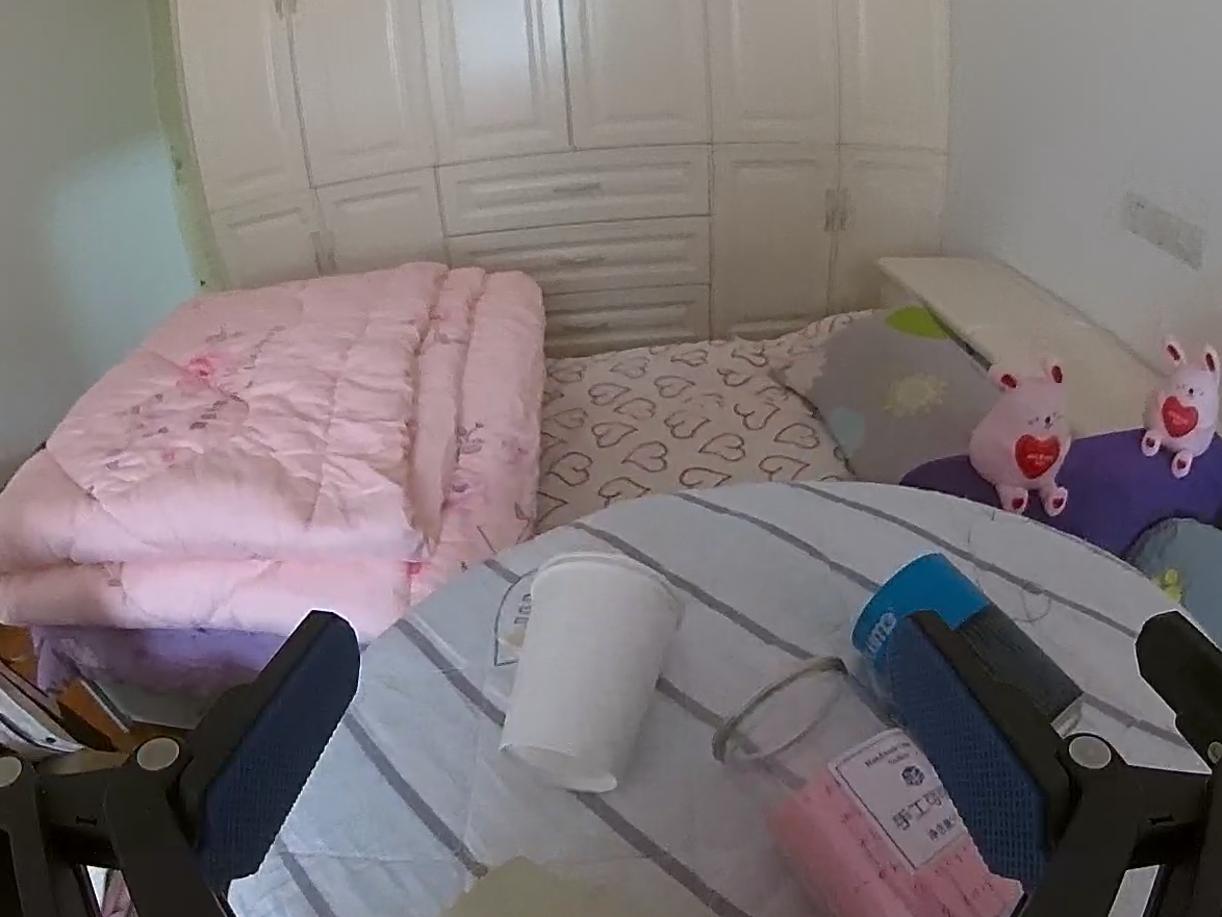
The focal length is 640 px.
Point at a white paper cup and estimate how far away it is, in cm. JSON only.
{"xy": [584, 668], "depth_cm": 25.9}
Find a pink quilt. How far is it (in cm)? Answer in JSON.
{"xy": [270, 455], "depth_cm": 80.6}
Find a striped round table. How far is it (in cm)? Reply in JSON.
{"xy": [717, 549], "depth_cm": 38.8}
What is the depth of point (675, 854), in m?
0.23
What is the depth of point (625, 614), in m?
0.28
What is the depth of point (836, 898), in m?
0.17
